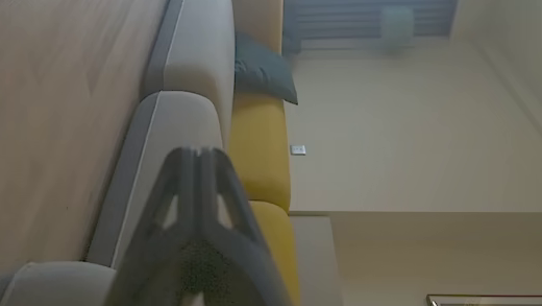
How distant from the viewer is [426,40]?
13.713 feet

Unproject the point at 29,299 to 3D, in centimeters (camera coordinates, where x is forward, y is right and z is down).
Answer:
(74.1, -35.8, 21.7)

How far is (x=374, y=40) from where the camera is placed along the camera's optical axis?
13.355 feet

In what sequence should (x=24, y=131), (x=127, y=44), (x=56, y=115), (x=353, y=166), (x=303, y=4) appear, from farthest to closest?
(x=303, y=4), (x=353, y=166), (x=127, y=44), (x=56, y=115), (x=24, y=131)

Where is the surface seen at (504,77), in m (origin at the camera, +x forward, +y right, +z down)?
(3.819, 1.661, -0.550)

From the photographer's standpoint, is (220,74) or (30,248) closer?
(30,248)

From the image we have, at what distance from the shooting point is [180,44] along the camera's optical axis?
2.199 meters

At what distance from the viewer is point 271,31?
10.206ft

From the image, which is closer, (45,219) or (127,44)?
(45,219)

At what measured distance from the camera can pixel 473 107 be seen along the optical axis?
354.0 centimetres

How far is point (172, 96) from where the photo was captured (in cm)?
192.3

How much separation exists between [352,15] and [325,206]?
1.815 metres

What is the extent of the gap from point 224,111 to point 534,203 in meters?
1.816

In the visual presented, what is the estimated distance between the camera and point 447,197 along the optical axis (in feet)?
9.526

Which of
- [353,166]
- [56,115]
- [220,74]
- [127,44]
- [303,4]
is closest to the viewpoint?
[56,115]

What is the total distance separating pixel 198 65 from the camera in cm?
208.5

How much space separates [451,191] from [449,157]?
286mm

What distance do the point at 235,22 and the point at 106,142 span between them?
166.0cm

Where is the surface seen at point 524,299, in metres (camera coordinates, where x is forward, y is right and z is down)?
(2.957, 1.337, 0.768)

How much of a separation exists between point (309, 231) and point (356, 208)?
11.93 inches

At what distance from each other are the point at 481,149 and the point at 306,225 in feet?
4.103

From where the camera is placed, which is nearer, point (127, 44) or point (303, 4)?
point (127, 44)

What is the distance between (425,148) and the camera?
3.179m
